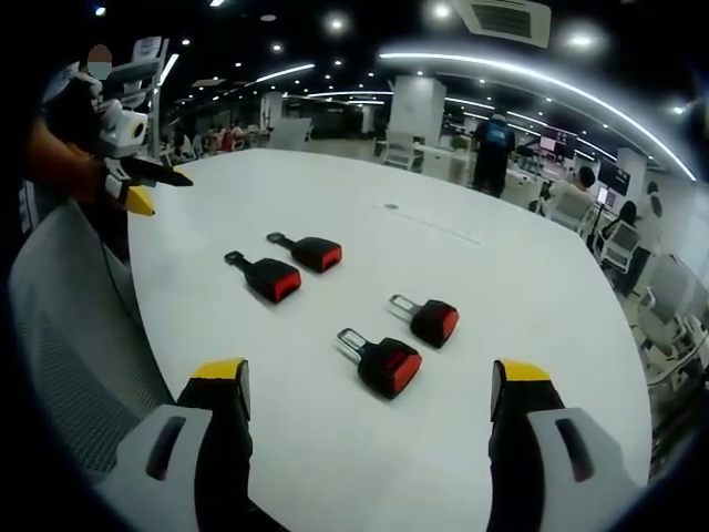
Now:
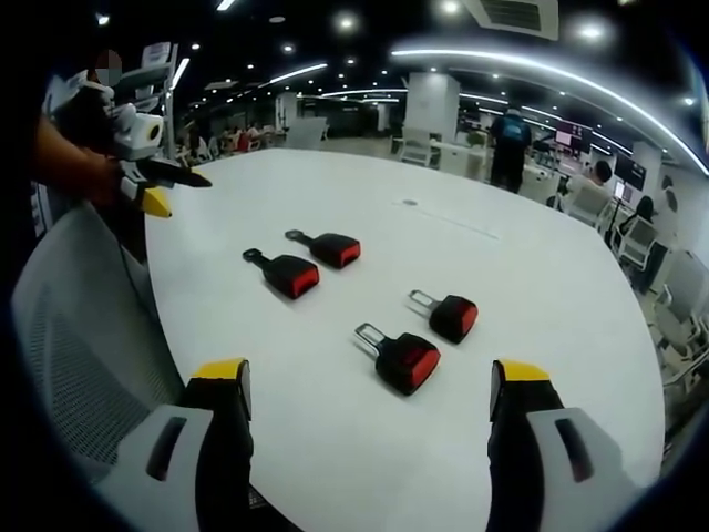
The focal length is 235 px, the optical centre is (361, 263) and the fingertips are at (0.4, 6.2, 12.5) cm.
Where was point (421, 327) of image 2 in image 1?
[402, 332]
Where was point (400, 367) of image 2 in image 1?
[383, 372]
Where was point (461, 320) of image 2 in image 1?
[442, 325]
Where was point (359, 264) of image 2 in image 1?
[340, 268]
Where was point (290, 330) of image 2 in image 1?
[273, 334]
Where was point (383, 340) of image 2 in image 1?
[365, 345]
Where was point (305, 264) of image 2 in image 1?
[286, 268]
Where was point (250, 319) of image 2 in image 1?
[233, 322]
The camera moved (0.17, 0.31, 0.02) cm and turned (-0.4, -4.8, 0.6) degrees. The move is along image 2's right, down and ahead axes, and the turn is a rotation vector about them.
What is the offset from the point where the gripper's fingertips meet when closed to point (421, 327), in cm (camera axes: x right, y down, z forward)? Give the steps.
Match in image 1: (402, 332)
Lens distortion: small
With the camera's turn undone = (402, 332) rotated by (0.4, 4.8, -0.6) degrees = (423, 331)
Disparity in y = 331 - 327 = 4 px, too small to triangulate
Depth ~ 25.5 cm
Right of the camera ~ 6.8 cm
Down from the camera ~ 7.3 cm
From the fingertips = (right, down, depth) - fingertips = (6.8, 7.3, 25.5) - (0.4, 6.2, 12.5) = (6.4, 1.1, 13.0) cm
If I closed now, would that point be between the fingertips? no
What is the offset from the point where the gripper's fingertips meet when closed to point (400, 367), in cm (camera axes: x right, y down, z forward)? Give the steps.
Match in image 1: (383, 372)
Lens distortion: small
With the camera's turn undone = (383, 372) rotated by (0.4, 4.8, -0.6) degrees = (404, 371)
Disparity in x = 404 - 400 = 4 px, too small to triangulate
Depth ~ 18.6 cm
Right of the camera ~ 3.4 cm
Down from the camera ~ 8.9 cm
From the fingertips = (right, down, depth) - fingertips = (3.4, 8.9, 18.6) - (0.4, 6.2, 12.5) = (3.0, 2.7, 6.1) cm
If I closed now, would that point be between the fingertips? no
